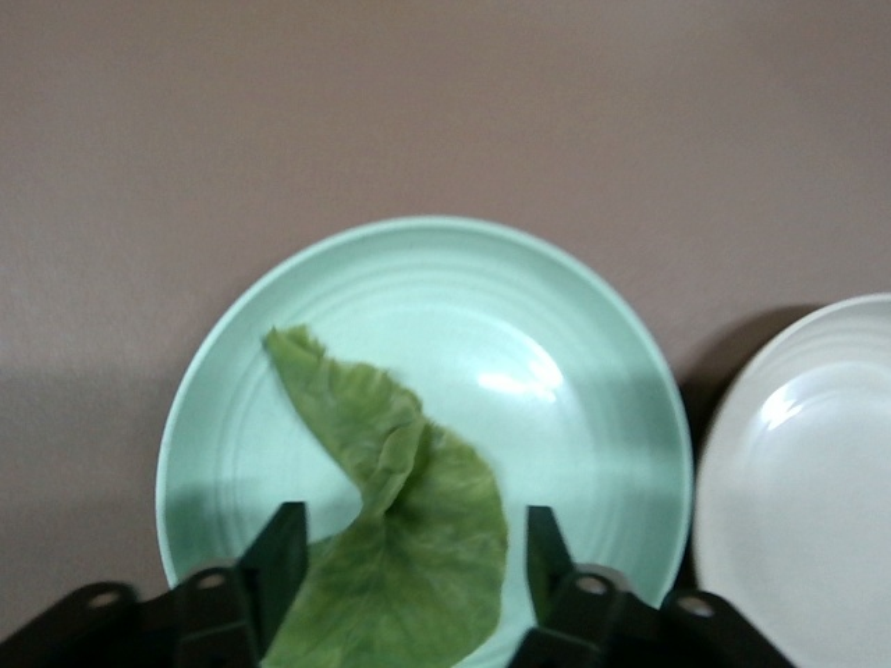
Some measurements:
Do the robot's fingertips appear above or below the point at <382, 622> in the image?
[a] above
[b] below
a

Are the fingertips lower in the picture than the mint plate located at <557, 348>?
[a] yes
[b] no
a

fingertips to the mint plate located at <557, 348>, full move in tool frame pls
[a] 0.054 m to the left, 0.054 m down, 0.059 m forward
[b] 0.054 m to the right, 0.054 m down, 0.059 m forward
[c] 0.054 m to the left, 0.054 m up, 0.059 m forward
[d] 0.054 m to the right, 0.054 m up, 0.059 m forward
d

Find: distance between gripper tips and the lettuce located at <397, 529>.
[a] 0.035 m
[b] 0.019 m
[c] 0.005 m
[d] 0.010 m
a

